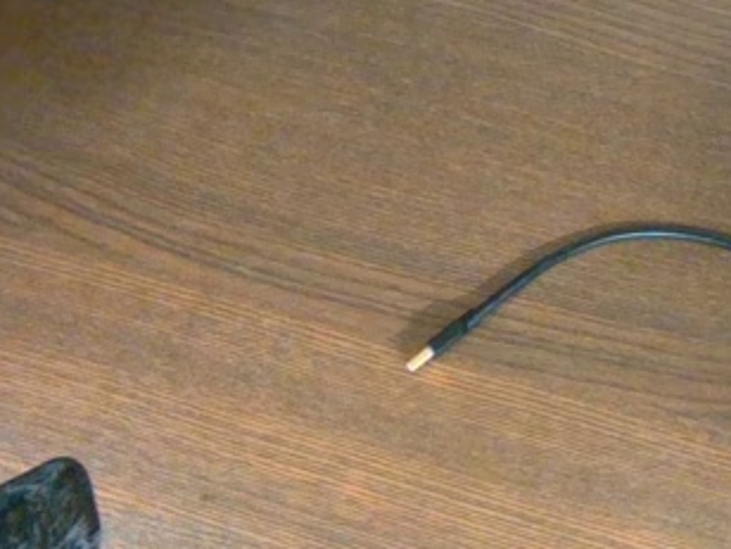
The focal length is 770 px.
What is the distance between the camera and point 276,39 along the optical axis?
41.3 centimetres

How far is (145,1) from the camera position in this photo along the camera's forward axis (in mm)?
427

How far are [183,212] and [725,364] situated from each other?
26.9 centimetres

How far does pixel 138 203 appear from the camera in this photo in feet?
1.298

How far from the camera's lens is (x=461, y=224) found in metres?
0.374

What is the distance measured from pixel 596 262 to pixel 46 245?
10.42 inches

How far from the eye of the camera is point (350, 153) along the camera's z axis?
390 mm

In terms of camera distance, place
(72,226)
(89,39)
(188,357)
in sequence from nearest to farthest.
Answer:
1. (188,357)
2. (72,226)
3. (89,39)

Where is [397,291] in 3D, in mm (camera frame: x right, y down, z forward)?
(16, 8, 369)

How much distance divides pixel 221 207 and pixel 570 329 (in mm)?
179

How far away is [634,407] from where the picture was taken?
13.42 inches

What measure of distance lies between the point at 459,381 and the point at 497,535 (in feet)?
0.225

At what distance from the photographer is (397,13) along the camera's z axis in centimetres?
40.9

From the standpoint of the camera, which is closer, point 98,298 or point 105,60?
point 98,298

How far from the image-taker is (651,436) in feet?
1.104

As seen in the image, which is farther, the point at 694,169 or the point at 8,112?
the point at 8,112

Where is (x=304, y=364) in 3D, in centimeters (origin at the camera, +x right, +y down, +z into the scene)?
(-2.6, 4.1, 36.5)

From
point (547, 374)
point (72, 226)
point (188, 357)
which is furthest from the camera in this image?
point (72, 226)

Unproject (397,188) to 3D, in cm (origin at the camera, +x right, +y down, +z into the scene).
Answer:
(1.7, -4.2, 38.2)

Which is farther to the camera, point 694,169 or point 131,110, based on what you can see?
point 131,110

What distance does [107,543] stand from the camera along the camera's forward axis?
1.164ft

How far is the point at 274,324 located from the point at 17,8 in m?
0.227

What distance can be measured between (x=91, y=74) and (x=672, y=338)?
0.322m
